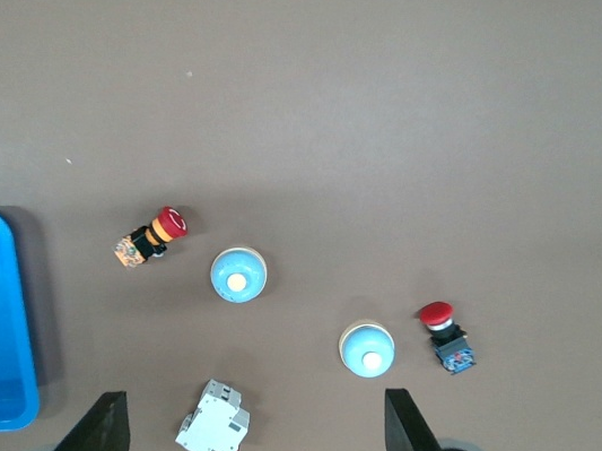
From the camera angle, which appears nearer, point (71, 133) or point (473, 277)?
point (71, 133)

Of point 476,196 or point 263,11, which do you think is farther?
point 476,196

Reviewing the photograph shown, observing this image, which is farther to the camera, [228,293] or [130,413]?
[130,413]

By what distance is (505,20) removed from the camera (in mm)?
475

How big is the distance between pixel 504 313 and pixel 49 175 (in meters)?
0.550

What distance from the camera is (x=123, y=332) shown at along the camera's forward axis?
0.510 metres

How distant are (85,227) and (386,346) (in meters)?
0.369

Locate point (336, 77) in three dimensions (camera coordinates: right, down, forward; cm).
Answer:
(3.7, -15.9, 47.7)

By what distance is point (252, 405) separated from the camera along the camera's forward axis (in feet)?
1.733

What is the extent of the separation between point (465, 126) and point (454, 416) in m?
0.349

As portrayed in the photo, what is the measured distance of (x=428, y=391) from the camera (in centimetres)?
53.3

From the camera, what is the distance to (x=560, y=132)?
0.493 meters

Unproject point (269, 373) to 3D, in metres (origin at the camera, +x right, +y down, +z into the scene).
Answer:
(-0.039, 0.180, 0.523)

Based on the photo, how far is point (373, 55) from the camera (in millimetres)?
475

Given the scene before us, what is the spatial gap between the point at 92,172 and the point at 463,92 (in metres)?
0.420

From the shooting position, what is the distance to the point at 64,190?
48.4cm

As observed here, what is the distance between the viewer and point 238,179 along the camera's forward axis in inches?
19.27

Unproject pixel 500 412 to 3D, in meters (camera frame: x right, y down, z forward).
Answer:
(0.247, 0.231, 0.539)

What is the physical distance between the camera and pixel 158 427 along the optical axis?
1.735ft

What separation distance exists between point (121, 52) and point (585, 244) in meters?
0.563

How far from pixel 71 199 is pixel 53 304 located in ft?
0.422
